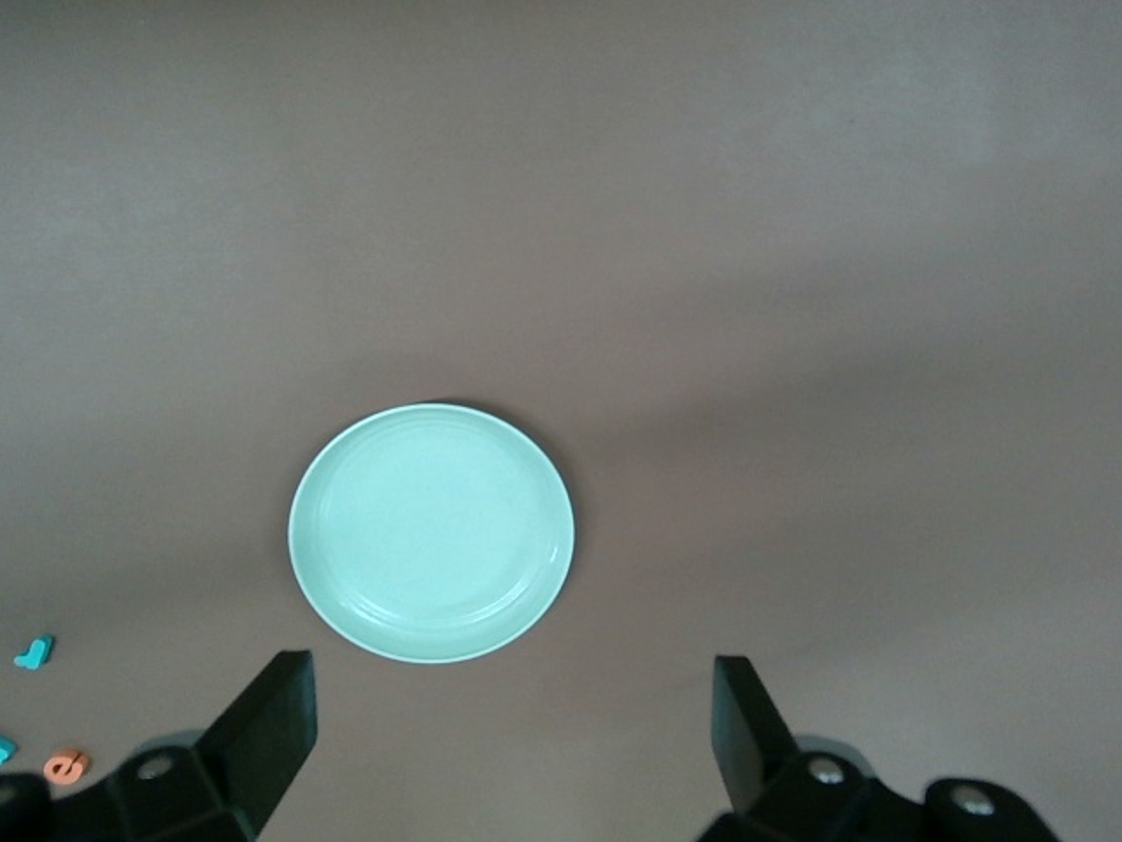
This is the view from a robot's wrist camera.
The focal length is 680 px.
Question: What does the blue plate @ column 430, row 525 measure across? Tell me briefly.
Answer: About 0.197m.

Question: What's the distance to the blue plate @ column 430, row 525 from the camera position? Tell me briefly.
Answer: Around 0.496m.

